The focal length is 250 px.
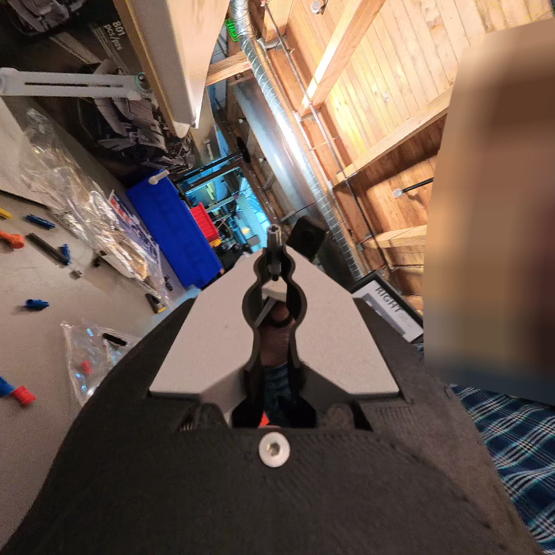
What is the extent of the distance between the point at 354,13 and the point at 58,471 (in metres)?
3.626

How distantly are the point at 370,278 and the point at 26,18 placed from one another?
835mm

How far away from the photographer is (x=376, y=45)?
2801 millimetres

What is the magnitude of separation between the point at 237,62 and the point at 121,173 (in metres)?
4.688

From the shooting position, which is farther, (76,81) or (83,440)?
(76,81)

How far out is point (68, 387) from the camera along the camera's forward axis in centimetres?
16.0

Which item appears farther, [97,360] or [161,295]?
[161,295]

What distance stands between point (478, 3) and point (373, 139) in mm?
1640

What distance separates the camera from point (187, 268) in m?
0.618

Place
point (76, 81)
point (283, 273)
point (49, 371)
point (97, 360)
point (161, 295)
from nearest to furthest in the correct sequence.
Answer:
1. point (283, 273)
2. point (49, 371)
3. point (97, 360)
4. point (76, 81)
5. point (161, 295)

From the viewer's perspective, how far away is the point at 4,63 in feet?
1.036

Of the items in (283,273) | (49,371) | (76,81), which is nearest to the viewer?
(283,273)

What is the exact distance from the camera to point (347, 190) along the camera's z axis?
14.670 feet

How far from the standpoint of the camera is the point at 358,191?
4.424 meters

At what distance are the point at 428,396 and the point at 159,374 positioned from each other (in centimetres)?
7.0

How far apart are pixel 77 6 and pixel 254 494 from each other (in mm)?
541

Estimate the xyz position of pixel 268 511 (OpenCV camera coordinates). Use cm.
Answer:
(-0.1, 3.9, 4.2)

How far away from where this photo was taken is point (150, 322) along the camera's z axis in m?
0.330

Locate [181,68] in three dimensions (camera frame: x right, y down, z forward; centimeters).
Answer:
(-8.1, -17.6, 20.9)

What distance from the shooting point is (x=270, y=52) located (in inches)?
162.76

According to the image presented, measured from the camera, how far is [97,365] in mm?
193

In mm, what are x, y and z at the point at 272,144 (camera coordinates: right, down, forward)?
(-87, -2387, 4453)

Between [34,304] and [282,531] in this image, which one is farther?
[34,304]
